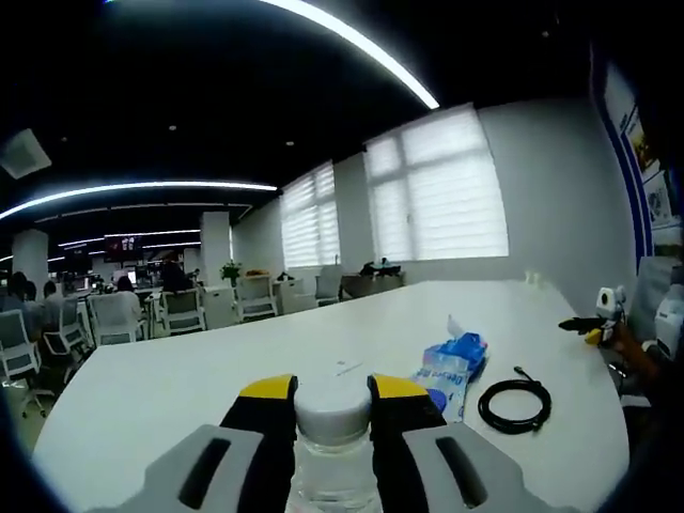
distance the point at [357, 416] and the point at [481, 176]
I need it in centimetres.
They're about 250.5 cm apart.
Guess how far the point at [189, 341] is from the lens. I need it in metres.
That's 0.662 m.
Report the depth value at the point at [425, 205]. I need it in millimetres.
Roughly 2339 mm.
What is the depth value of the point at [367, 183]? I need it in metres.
Approximately 2.877 m.
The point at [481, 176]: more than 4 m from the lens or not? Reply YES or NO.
NO
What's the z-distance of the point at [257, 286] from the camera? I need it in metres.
Around 2.817 m.
